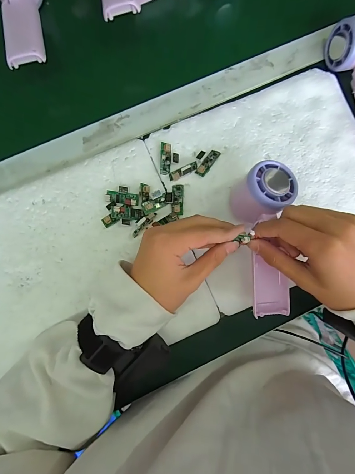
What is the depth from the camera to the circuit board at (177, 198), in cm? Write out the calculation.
Edge pixels: (178, 184), (177, 215)
True size parallel to the image plane: about 3.8 cm
Size in pixels = sqrt((178 - 177)^2 + (215 - 184)^2) = 31 px
Focal length: about 260 px
Distance from the camera = focal length * true size / size in pixels = 260 * 3.8 / 31 = 31.9 cm
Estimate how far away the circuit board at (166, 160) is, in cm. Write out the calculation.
Edge pixels: (166, 143), (165, 175)
True size parallel to the image plane: about 4.0 cm
Size in pixels = sqrt((166 - 165)^2 + (175 - 143)^2) = 32 px
Distance from the camera = focal length * true size / size in pixels = 260 * 4.0 / 32 = 32.5 cm
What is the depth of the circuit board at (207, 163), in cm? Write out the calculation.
Edge pixels: (216, 150), (199, 175)
True size parallel to the image plane: about 3.8 cm
Size in pixels = sqrt((216 - 199)^2 + (175 - 150)^2) = 30 px
Distance from the camera = focal length * true size / size in pixels = 260 * 3.8 / 30 = 32.9 cm
